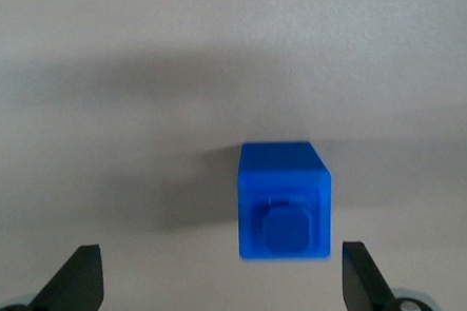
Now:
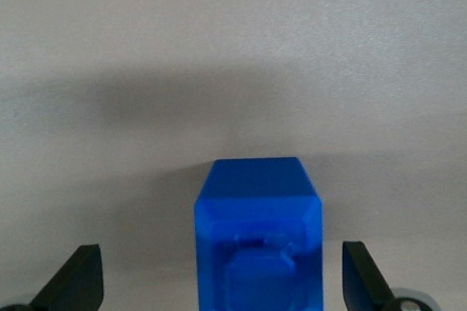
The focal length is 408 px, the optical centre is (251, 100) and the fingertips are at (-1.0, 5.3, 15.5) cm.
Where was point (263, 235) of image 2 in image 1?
[289, 198]
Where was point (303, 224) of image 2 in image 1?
[317, 191]
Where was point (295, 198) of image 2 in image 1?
[311, 173]
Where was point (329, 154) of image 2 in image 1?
[335, 139]
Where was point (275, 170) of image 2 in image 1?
[293, 151]
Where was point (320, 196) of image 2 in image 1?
[330, 172]
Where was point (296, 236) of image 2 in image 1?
[313, 200]
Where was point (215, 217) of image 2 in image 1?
[253, 185]
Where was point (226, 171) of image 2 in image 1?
[254, 151]
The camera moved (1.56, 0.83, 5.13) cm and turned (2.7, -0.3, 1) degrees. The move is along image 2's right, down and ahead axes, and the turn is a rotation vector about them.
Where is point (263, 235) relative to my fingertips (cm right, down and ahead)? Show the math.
In image 1: (289, 198)
Lens distortion: small
Without the rotation = (289, 198) rotated by (-2.7, 0.3, -1) degrees = (294, 218)
Shift in x = 294 - 263 = 31 px
Pixels from centre = 294 - 251 = 43 px
Depth = (focal length * move right - pixels from centre * move ahead) / shift = (408 * 1.56 - 43 * 5.13) / 31 = (636.48 - 220.59) / 31 = 415.89 / 31 = 13.4 cm
Right of the camera = (x - centre x) * depth / focal length = (263 - 251) * 13.4 / 408 = 0.4 cm
Down from the camera = (y - centre y) * depth / focal length = (235 - 100) * 13.4 / 408 = 4.4 cm
Offset = (right, down, depth) - fingertips = (0.4, 4.4, 13.4) - (-1.0, 5.3, 15.5) = (1.4, -0.9, -2.1) cm
Between the fingers? maybe
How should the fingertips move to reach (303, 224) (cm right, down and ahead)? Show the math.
In image 1: (317, 191)
Lens distortion: small
Without the rotation = (317, 191) rotated by (-2.7, 0.3, -1) degrees = (322, 210)
Shift in x = 322 - 303 = 19 px
Pixels from centre = 322 - 251 = 71 px
Depth = (focal length * move right - pixels from centre * move ahead) / shift = (408 * 1.56 - 71 * 5.13) / 19 = (636.48 - 364.23) / 19 = 272.25 / 19 = 14.3 cm
Right of the camera = (x - centre x) * depth / focal length = (303 - 251) * 14.3 / 408 = 1.8 cm
Down from the camera = (y - centre y) * depth / focal length = (224 - 100) * 14.3 / 408 = 4.3 cm
Offset = (right, down, depth) - fingertips = (1.8, 4.3, 14.3) - (-1.0, 5.3, 15.5) = (2.8, -1.0, -1.2) cm
Between the fingers? maybe
